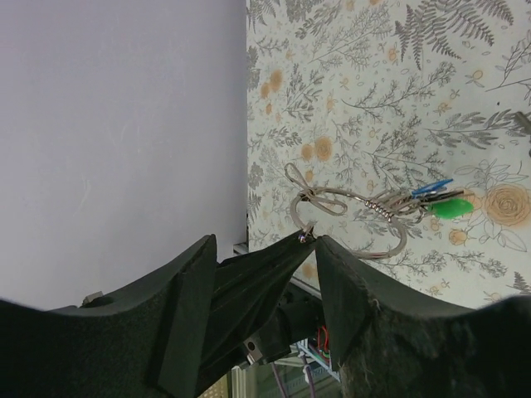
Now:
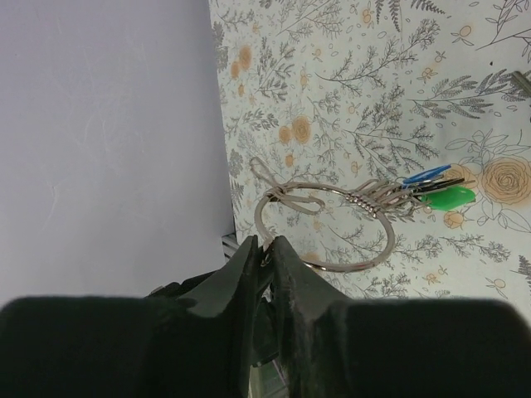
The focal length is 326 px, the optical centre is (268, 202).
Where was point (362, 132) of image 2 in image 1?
[380, 154]
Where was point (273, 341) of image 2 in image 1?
[280, 341]
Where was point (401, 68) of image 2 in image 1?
[419, 101]
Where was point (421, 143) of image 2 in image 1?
[433, 167]
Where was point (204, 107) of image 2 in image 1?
[230, 121]
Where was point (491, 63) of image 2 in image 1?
[498, 103]
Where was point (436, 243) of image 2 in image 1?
[441, 258]
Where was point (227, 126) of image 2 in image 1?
[251, 140]
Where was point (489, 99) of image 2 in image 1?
[495, 134]
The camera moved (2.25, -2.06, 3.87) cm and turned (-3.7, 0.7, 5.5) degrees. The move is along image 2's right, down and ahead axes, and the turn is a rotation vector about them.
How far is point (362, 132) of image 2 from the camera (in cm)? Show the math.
Same point in image 1: (380, 154)
Lens distortion: small
With the camera's turn undone = (380, 154) rotated by (3.7, -0.7, -5.5) degrees = (371, 122)
Disparity in y = 122 - 132 = -10 px
Pixels from centre = 122 - 202 = -80 px
Depth = (focal length * move down - pixels from centre * move ahead) / disparity = (326 * (-2.06) - (-80) * 3.87) / (-10) = (-671.56 - (-309.6)) / (-10) = -361.96 / (-10) = 36.2 cm
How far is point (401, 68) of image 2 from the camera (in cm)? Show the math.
Same point in image 1: (419, 101)
Lens distortion: small
With the camera's turn undone = (419, 101) rotated by (3.7, -0.7, -5.5) degrees = (406, 64)
Disparity in x = 406 - 401 = 5 px, too small to triangulate
Depth by eye ~ 31.5 cm
